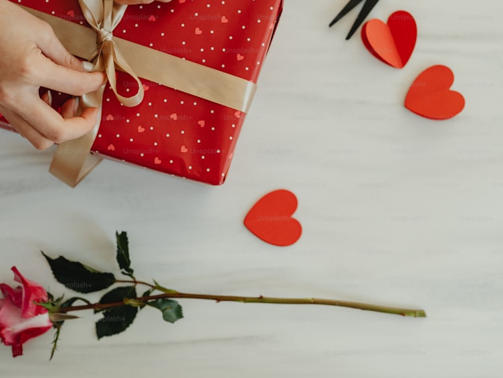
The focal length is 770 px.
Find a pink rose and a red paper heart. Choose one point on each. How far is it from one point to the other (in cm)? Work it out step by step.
Pink rose: at (21, 313), depth ≈ 65.3 cm
Red paper heart: at (435, 94), depth ≈ 68.4 cm
Offset across the image ≈ 40.9 cm
Depth offset = 68.4 − 65.3 = 3.1 cm
Straight-line distance = √(offset across the image² + depth offset²) = √(40.9² + 3.1²) = 41.0 cm
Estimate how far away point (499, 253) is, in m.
0.69
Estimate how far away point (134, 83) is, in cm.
61.8
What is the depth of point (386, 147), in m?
0.69
